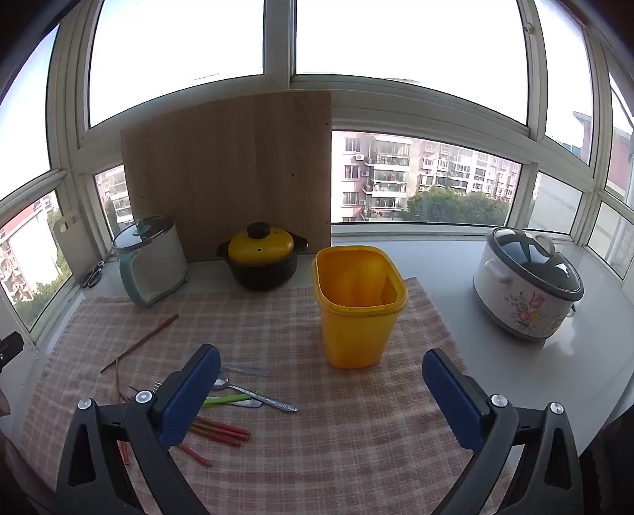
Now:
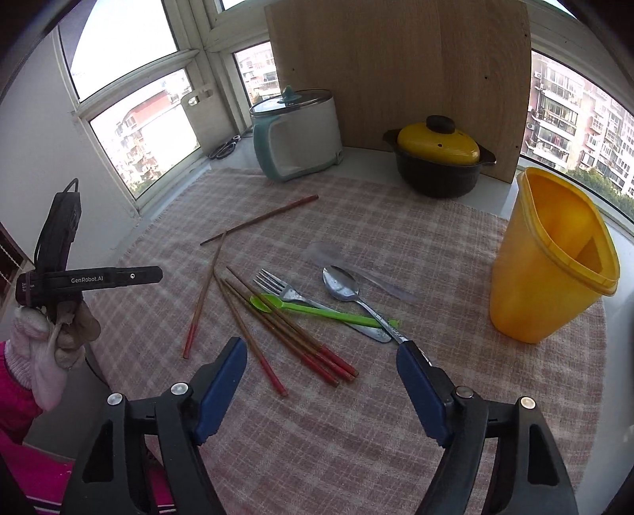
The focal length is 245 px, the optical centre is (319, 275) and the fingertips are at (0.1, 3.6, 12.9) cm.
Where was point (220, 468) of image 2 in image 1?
out of view
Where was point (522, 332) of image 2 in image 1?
[356, 362]
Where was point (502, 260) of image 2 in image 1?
[320, 322]
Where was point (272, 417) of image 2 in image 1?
[208, 483]
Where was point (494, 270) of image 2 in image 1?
[321, 330]
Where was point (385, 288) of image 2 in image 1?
[245, 371]
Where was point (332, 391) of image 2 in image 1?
[238, 450]
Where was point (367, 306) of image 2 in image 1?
[237, 387]
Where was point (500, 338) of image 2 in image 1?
[343, 372]
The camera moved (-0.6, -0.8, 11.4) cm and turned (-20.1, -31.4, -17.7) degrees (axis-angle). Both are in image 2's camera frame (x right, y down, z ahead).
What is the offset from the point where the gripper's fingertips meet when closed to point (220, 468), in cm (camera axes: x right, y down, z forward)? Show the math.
In image 1: out of view, so can't triangulate
Depth by eye ≈ 18.2 cm
Right of the camera ≈ -10.5 cm
Down from the camera ≈ 20.4 cm
Offset = (right, down, depth) - fingertips = (-10.5, 20.4, 18.2) - (0.1, 3.6, 12.9) = (-10.6, 16.8, 5.3) cm
Between the fingers? no
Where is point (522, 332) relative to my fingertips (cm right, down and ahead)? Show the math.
In image 1: (356, 362)
Lens distortion: too large to triangulate
Depth by eye ≈ 18.7 cm
Right of the camera ≈ 21.7 cm
Down from the camera ≈ 6.0 cm
Offset = (right, down, depth) - fingertips = (21.7, 6.0, 18.7) - (0.1, 3.6, 12.9) = (21.6, 2.4, 5.8) cm
Between the fingers? no
